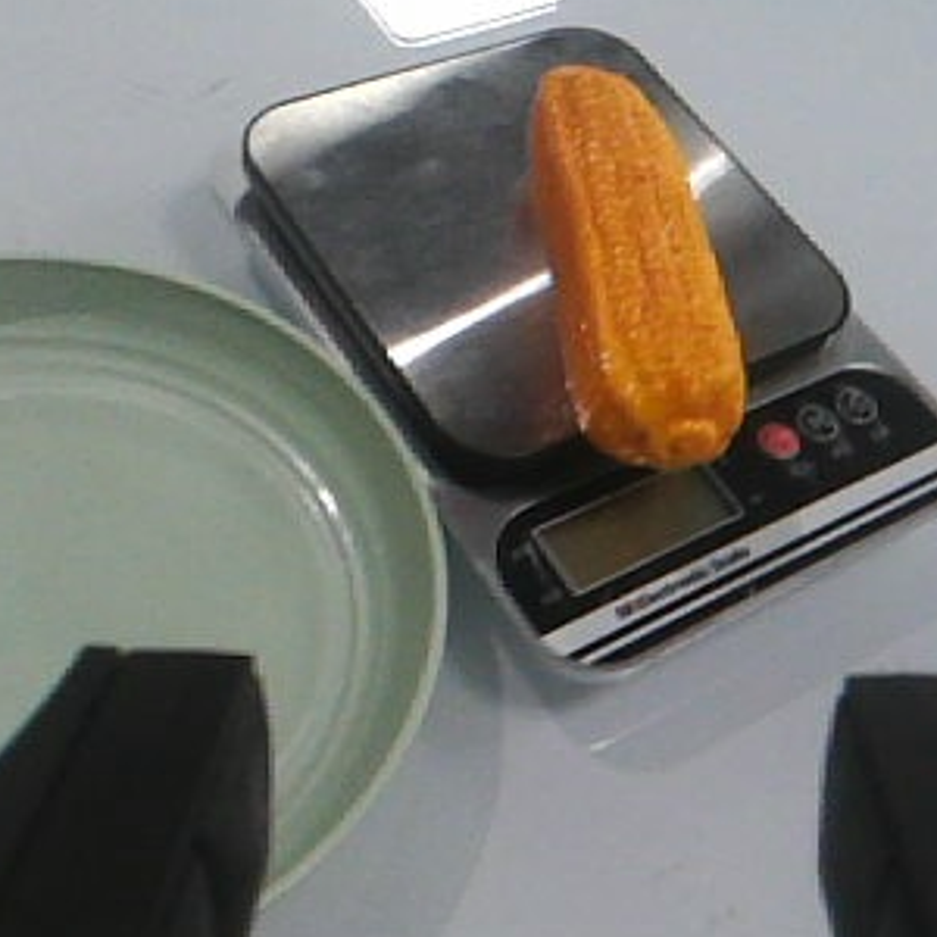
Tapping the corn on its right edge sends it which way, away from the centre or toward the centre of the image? Toward the centre.
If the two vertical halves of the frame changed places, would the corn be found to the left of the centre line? Yes.
